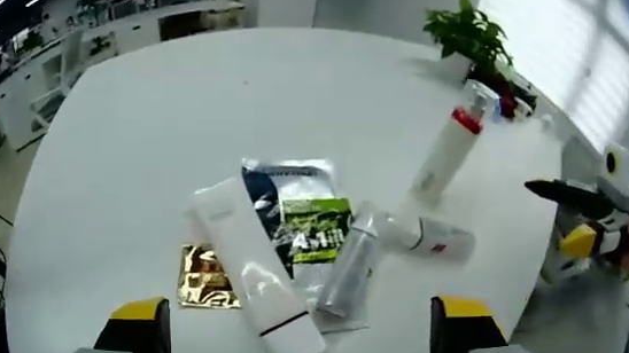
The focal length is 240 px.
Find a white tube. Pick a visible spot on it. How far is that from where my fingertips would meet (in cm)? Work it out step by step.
Where the fingertips would meet: at (288, 291), depth ~ 12.4 cm
White tube: at (276, 311), depth ~ 16.3 cm
Forward = object depth - fingertip depth = 16.3 - 12.4 = 3.9 cm
Right of the fingertips ~ -1.0 cm
Down from the fingertips ~ 3.2 cm
Straight-line distance = sqrt(forward**2 + right**2 + down**2) = sqrt(3.9**2 + (-1.0)**2 + 3.2**2) = 5.1 cm
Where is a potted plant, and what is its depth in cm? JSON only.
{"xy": [465, 32], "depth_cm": 58.4}
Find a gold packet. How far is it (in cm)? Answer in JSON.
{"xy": [204, 287], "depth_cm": 19.4}
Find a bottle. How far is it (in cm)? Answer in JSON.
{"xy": [461, 130], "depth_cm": 20.3}
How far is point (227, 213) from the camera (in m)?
0.21
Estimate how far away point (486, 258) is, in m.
0.24
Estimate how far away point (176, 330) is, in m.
0.17
